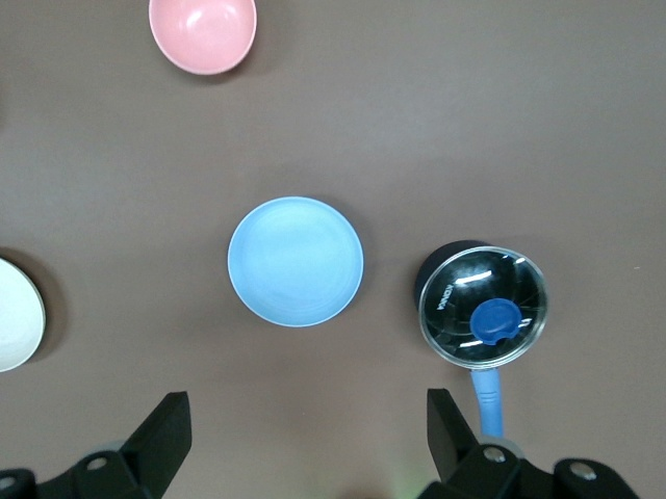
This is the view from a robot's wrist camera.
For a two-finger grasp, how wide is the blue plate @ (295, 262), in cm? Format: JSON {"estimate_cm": 19.8}
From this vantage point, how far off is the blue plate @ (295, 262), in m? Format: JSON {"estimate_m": 0.613}
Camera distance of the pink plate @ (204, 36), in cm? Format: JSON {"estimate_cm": 54.7}
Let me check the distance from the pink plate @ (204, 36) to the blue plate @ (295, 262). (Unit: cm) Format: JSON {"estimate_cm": 33.9}
